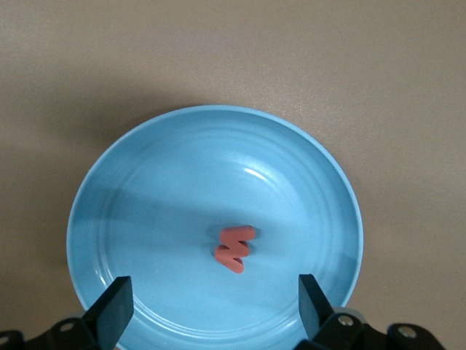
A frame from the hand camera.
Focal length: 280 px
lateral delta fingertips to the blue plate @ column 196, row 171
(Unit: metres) left by 0.015 m
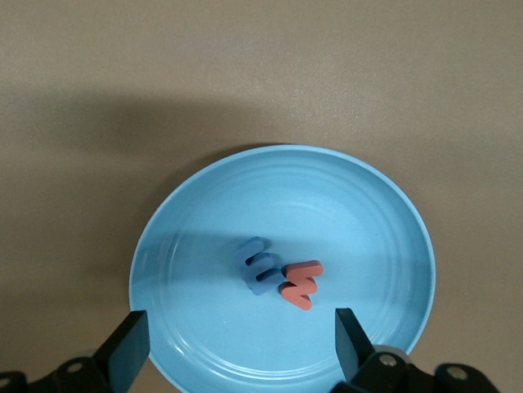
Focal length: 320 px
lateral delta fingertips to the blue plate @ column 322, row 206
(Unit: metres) right by 0.050 m
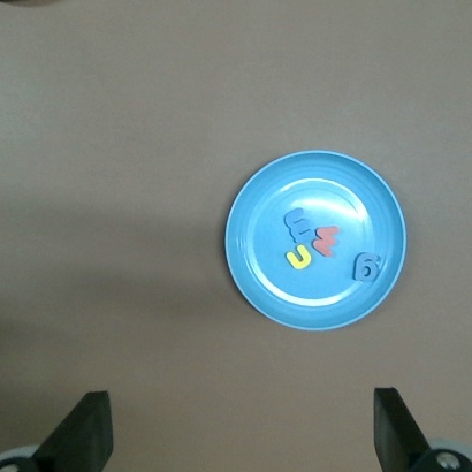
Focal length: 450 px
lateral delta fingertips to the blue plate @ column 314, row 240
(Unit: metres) right by 0.061 m
